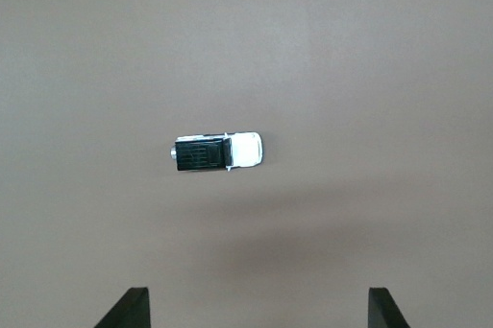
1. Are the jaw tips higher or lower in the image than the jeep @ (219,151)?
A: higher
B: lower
B
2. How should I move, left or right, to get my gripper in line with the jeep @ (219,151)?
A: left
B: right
A
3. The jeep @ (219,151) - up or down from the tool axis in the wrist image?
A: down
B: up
B
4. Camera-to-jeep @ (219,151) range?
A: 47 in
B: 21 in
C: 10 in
B
